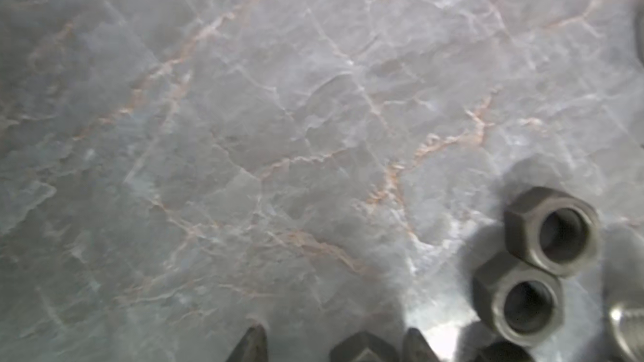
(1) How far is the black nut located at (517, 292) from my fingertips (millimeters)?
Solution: 58
